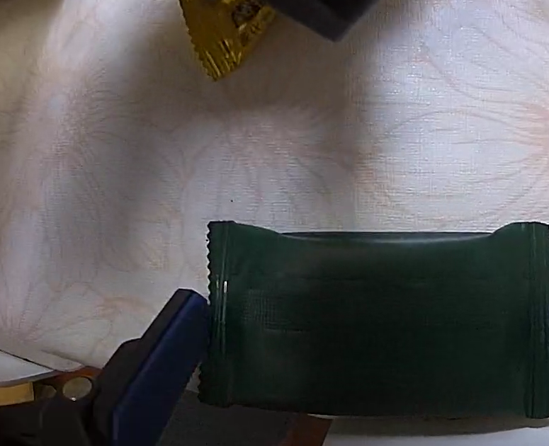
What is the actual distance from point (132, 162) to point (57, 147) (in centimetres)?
2.8

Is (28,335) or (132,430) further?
(28,335)

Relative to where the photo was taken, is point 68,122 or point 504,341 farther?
point 68,122

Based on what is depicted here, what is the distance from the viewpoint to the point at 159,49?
0.429 ft

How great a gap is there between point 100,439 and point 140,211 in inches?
2.74

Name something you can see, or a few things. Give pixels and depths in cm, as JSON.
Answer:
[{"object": "dark green packet", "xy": [378, 321], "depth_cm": 9.8}]

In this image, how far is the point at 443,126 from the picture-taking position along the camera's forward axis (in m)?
0.115

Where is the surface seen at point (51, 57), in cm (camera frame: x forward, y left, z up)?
(13.2, 8.3, 5.4)

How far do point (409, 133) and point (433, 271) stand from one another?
4.2cm

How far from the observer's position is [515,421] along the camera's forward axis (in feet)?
0.300

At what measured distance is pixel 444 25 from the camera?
0.118 metres

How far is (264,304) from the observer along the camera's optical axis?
105mm

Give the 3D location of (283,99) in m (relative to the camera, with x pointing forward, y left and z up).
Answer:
(0.126, -0.002, 0.036)

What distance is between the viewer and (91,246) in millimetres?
122

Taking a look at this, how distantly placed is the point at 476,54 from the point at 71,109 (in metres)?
0.130

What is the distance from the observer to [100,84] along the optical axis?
5.08 inches

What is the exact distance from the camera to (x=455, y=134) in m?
0.114

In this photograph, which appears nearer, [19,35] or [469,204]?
[469,204]
